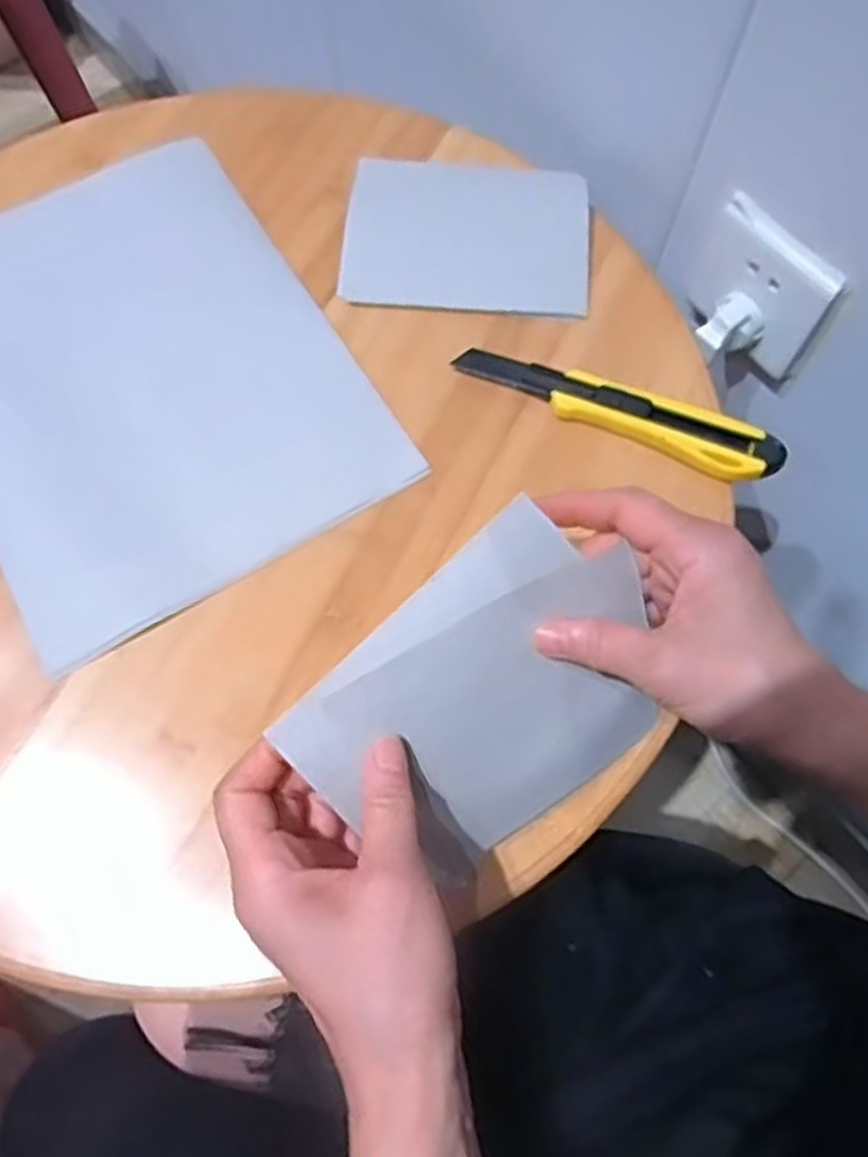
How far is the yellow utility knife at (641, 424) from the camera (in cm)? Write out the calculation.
Edge pixels: (463, 354), (781, 468)
Actual size across the line of sight ≈ 19.9 cm
Size in pixels = √((781 − 463)² + (468 − 354)²) = 338 px
Focal length ≈ 810 px
Distance from the camera = focal length × actual size / size in pixels = 810 × 19.9 / 338 = 47.7 cm
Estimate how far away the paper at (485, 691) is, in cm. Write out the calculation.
Edge pixels: (350, 828), (636, 561)
Actual size across the line of sight ≈ 17.7 cm
Size in pixels = √((636 − 350)² + (828 − 561)²) = 391 px
Distance from the camera = focal length × actual size / size in pixels = 810 × 17.7 / 391 = 36.7 cm
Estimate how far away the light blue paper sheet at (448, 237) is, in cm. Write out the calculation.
Edge pixels: (343, 231), (589, 247)
Actual size across the line of sight ≈ 16.3 cm
Size in pixels = √((589 − 343)² + (247 − 231)²) = 247 px
Distance from the camera = focal length × actual size / size in pixels = 810 × 16.3 / 247 = 53.5 cm
